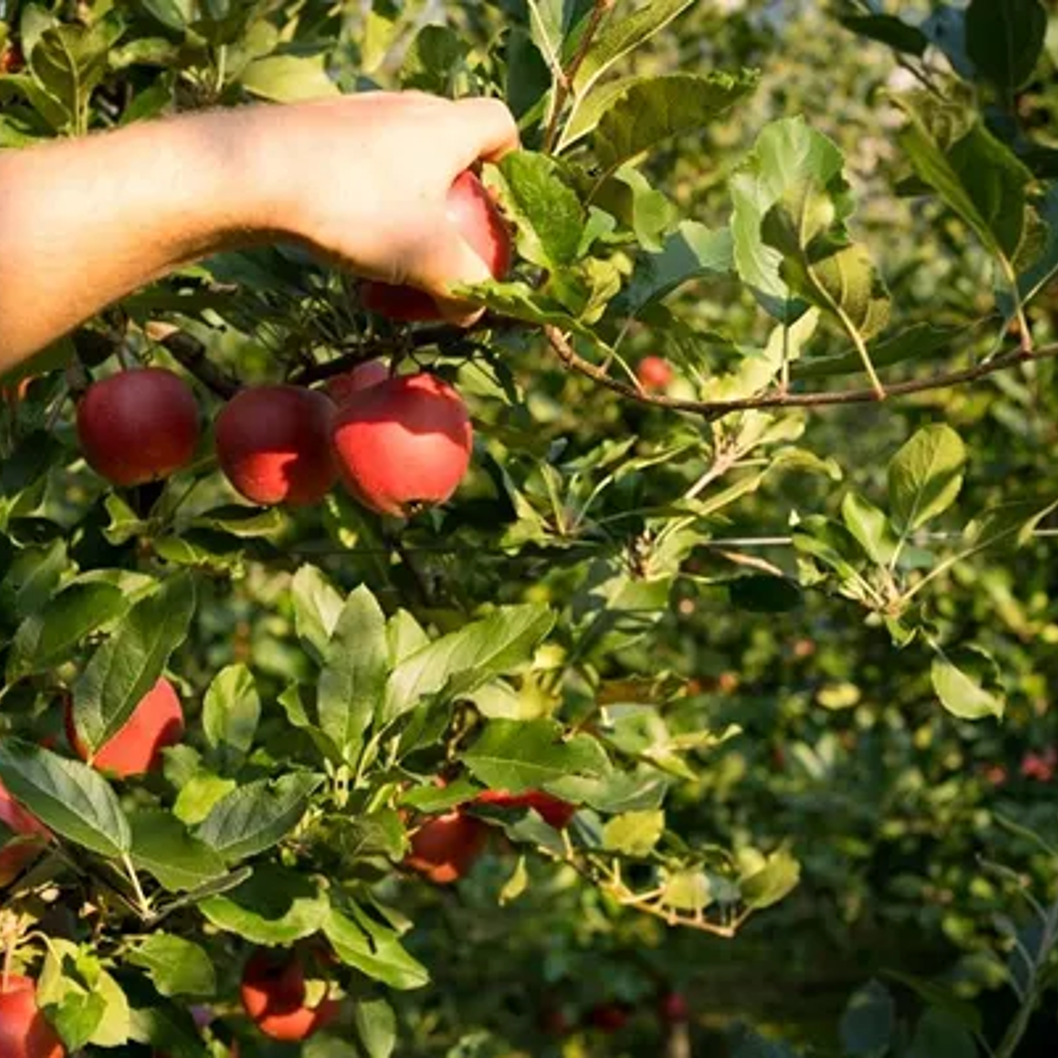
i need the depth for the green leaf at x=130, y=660 approx. 4.2 ft
